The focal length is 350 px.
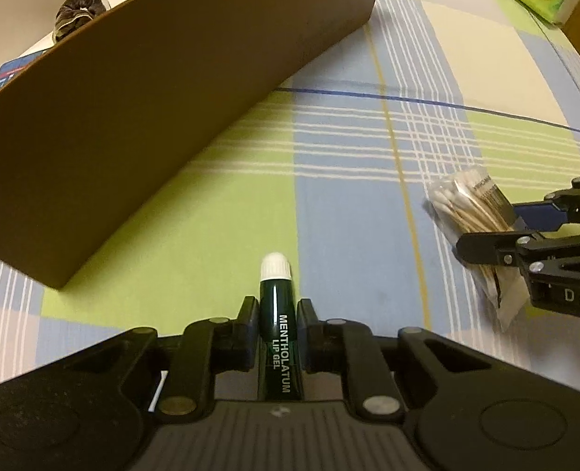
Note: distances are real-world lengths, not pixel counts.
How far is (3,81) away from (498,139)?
386 millimetres

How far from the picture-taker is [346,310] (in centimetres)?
17.2

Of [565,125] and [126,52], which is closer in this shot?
[126,52]

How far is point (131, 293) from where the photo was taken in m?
0.164

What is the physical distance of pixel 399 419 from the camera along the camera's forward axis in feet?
0.191

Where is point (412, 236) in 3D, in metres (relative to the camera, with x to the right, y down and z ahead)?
(0.071, 0.001, 0.192)

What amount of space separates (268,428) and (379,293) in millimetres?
131

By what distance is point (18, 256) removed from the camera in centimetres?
11.7

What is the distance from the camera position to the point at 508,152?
0.752 feet

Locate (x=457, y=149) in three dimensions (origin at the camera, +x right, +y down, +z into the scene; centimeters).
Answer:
(12.0, -6.0, 22.3)

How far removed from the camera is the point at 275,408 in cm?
6.1

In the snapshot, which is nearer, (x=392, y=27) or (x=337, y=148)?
(x=337, y=148)

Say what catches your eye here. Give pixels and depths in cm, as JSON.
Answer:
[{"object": "long brown cardboard box", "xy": [170, 76], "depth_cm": 13.3}, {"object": "dark hair scrunchie", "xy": [79, 13], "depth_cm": 19.7}, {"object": "blue packet", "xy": [14, 69], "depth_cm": 17.9}, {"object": "dark green lip gel tube", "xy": [277, 320], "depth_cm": 13.6}]

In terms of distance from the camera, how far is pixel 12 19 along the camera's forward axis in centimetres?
18.8

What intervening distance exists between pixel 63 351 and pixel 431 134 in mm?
267

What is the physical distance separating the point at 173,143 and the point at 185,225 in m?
0.044

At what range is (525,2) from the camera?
341 millimetres

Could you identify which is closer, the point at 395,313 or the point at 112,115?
the point at 112,115
